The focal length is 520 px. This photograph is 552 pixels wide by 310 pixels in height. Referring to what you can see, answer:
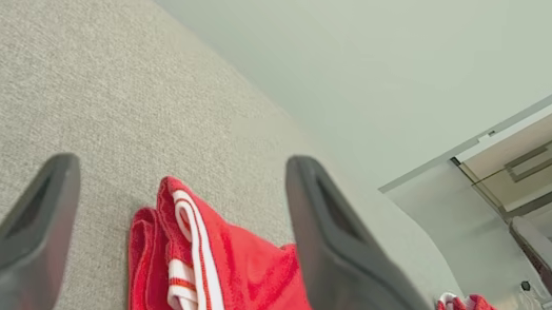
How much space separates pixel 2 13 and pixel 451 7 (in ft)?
2.42

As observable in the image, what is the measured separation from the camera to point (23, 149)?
0.700 feet

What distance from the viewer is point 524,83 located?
0.98m

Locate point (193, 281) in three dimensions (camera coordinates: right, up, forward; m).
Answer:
(-0.035, -0.055, 0.222)

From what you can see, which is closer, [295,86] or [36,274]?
[36,274]

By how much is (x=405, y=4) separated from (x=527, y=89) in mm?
307

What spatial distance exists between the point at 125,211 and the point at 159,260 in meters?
0.04

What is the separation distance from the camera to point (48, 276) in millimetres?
79

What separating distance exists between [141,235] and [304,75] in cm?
68.3

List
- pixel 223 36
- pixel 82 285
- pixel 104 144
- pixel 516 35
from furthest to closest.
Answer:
pixel 516 35, pixel 223 36, pixel 104 144, pixel 82 285

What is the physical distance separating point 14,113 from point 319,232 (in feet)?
0.60

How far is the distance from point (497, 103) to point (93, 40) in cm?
86.0

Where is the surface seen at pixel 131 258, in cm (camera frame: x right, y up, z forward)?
(-6.6, -4.9, 23.2)

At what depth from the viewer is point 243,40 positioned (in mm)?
815

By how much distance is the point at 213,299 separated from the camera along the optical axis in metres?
0.22

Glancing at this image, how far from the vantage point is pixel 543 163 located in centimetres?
396.9

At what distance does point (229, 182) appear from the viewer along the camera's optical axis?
346mm

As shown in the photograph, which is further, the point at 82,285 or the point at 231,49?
the point at 231,49

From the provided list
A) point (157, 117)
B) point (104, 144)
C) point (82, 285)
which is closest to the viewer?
point (82, 285)

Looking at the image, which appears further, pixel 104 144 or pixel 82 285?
pixel 104 144

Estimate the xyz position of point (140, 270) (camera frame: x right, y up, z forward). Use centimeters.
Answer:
(-6.0, -5.2, 22.7)

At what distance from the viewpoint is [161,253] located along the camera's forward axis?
0.23 metres

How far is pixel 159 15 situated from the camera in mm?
426
